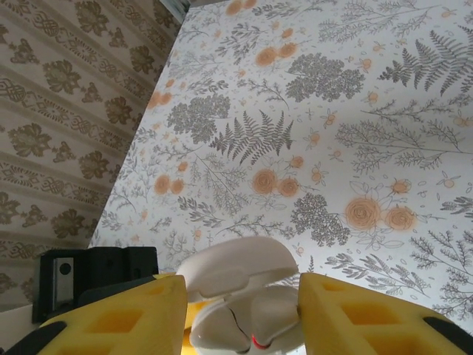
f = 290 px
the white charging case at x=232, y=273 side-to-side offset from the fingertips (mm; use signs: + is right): -3
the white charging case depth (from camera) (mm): 94
